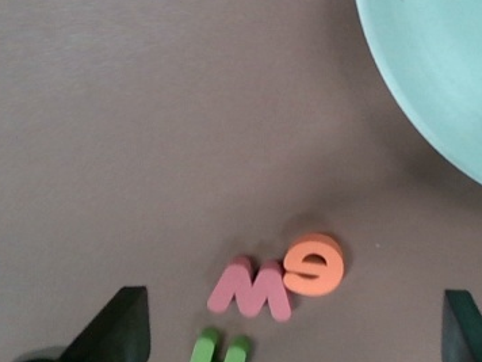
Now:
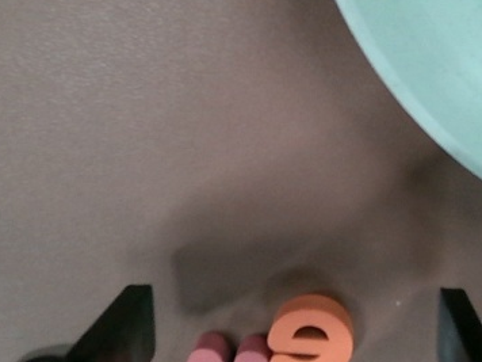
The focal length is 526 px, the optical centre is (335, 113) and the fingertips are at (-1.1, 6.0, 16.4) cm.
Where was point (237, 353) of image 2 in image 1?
[260, 270]
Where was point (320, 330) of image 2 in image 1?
[321, 257]
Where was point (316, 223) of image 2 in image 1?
[327, 182]
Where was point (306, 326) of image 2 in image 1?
[312, 254]
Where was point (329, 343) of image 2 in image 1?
[327, 268]
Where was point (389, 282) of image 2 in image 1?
[373, 230]
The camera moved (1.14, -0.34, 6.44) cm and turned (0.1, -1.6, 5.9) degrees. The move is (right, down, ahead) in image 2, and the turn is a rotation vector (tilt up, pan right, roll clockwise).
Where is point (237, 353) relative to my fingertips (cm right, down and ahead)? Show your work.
Same point in image 1: (260, 270)
Lens distortion: small
Corrected for the turn = (260, 270) rotated by (-0.1, 1.6, -5.9) degrees = (291, 277)
Parallax in y = 277 - 353 = -76 px
Pixels from centre = 277 - 113 = 164 px
Depth = (focal length * move down - pixels from centre * move ahead) / parallax = (526 * (-0.34) - 164 * 6.44) / (-76) = (-178.84 - 1056.16) / (-76) = -1235 / (-76) = 16.2 cm
Right of the camera = (x - centre x) * depth / focal length = (237 - 335) * 16.2 / 526 = -3.0 cm
Down from the camera = (y - centre y) * depth / focal length = (353 - 113) * 16.2 / 526 = 7.4 cm
From the fingertips = (right, down, depth) - fingertips = (-3.0, 7.4, 16.2) - (-1.1, 6.0, 16.4) = (-1.9, 1.4, -0.2) cm
Would the fingertips close on that exact spot? maybe
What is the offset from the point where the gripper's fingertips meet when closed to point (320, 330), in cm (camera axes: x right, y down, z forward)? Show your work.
Same point in image 1: (321, 257)
Lens distortion: small
Corrected for the turn = (321, 257) rotated by (-0.1, 1.6, -5.9) degrees = (351, 258)
Parallax in y = 258 - 330 = -72 px
Pixels from centre = 258 - 113 = 145 px
Depth = (focal length * move down - pixels from centre * move ahead) / parallax = (526 * (-0.34) - 145 * 6.44) / (-72) = (-178.84 - 933.8) / (-72) = -1112.64 / (-72) = 15.5 cm
Right of the camera = (x - centre x) * depth / focal length = (320 - 335) * 15.5 / 526 = -0.4 cm
Down from the camera = (y - centre y) * depth / focal length = (330 - 113) * 15.5 / 526 = 6.4 cm
From the fingertips = (right, down, depth) - fingertips = (-0.4, 6.4, 15.5) - (-1.1, 6.0, 16.4) = (0.7, 0.4, -0.9) cm
Would the fingertips close on that exact spot? yes
